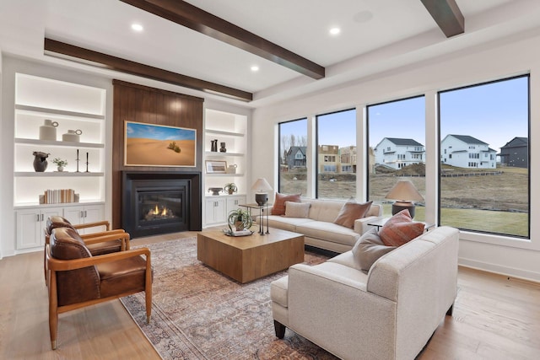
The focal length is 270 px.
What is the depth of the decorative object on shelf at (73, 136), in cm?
481.2
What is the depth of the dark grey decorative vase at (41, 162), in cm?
450.0
